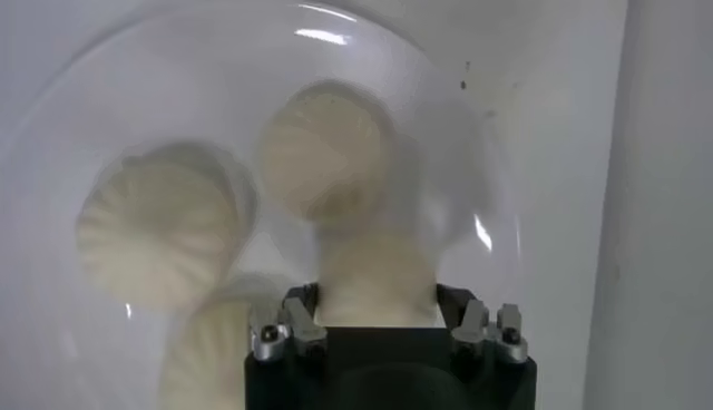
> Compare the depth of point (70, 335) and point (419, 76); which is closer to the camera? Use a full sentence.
In this photo, of point (70, 335) and point (419, 76), the one closer to the camera is point (70, 335).
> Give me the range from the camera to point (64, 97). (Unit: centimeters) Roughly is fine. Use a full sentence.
In camera coordinates, point (64, 97) has a depth of 19 cm.
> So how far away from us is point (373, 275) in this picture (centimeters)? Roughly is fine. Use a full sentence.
From the viewpoint of this photo, point (373, 275) is 23 cm away.
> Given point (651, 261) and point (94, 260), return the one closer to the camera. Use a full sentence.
Depth-wise, of point (651, 261) and point (94, 260), the nearer is point (94, 260).
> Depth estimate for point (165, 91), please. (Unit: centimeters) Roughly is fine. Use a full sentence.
The distance between the lens and point (165, 91) is 21 cm.
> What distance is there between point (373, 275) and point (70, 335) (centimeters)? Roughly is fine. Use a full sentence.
The straight-line distance between point (373, 275) and point (70, 335) is 17 cm.
